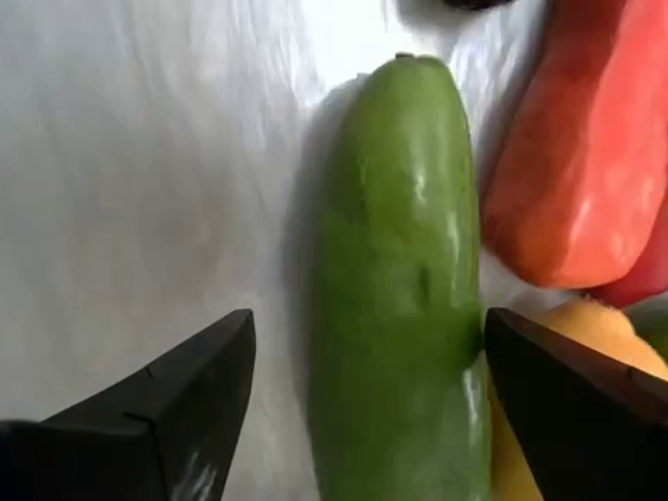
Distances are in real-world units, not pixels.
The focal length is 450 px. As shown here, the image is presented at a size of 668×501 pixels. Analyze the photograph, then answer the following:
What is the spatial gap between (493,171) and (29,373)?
0.14 metres

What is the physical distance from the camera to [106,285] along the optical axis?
11.9cm

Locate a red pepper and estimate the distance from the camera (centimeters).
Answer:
(587, 139), 10.9 centimeters

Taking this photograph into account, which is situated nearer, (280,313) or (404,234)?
(404,234)

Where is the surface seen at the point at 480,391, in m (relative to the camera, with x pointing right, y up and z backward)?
(0.036, -0.035, -0.110)

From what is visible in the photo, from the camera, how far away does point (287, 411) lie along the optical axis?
0.14 m

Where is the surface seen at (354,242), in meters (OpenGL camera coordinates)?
(0.005, 0.002, -0.105)

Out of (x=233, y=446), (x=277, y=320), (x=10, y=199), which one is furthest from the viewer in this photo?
(x=277, y=320)

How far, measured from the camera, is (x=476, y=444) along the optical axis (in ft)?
0.36

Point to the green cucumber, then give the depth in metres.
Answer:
(400,265), 0.102 metres

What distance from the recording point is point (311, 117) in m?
0.12

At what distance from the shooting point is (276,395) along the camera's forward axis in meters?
0.14

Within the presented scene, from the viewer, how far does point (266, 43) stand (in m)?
0.11

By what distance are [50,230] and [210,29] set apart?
0.07m

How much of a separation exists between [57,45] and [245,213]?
5.9 cm

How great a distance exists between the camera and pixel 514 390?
91mm

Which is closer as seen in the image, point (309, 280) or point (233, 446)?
point (233, 446)

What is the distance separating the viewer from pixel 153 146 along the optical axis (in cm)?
11.3

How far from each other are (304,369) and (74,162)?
86mm
